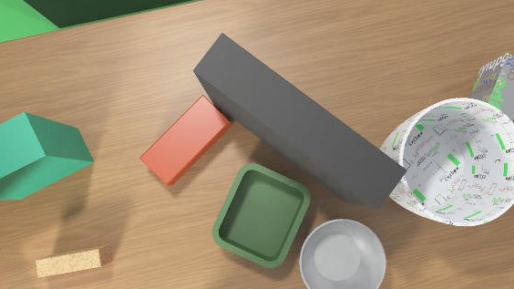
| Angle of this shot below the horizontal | 85 deg |
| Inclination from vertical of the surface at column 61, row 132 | 0 deg |
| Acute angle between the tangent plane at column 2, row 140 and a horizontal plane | 0 deg |
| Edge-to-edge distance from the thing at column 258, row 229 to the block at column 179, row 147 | 41 mm |
